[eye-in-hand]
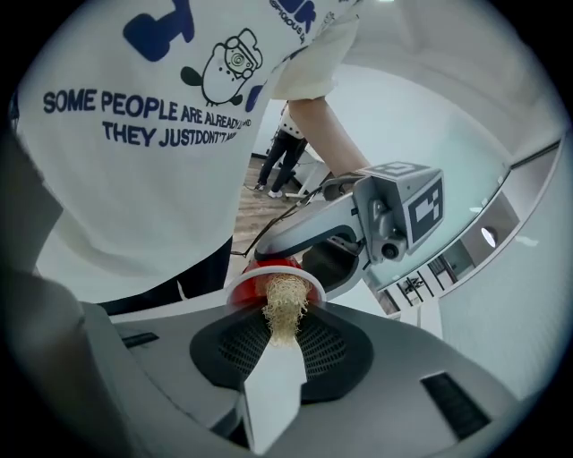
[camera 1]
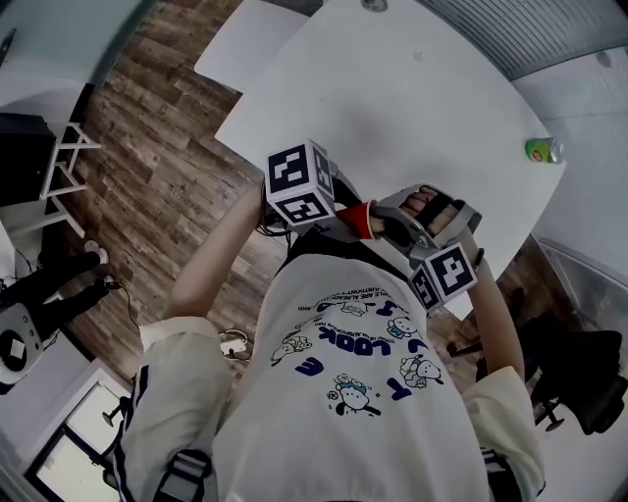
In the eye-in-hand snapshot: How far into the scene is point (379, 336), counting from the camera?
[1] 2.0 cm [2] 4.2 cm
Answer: 2
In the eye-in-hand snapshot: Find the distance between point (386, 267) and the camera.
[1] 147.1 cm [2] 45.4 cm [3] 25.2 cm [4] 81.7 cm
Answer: 1
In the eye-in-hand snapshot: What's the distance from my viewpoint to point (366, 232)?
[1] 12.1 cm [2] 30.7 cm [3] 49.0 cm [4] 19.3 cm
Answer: 1
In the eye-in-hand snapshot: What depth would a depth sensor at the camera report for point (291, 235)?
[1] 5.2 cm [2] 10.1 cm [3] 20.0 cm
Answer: 2
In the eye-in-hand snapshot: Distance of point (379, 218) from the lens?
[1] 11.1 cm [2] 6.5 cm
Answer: 1
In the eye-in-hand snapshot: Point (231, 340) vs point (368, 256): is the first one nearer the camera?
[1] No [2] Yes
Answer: 2
